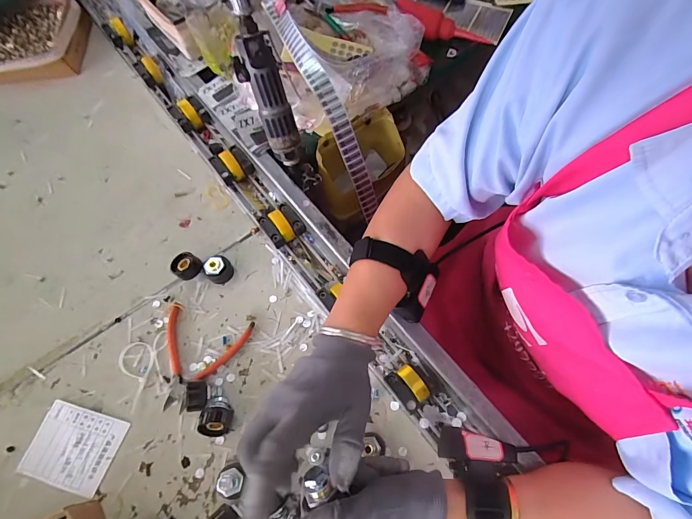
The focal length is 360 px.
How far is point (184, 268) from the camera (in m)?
0.516
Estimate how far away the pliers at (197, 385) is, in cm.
48.7
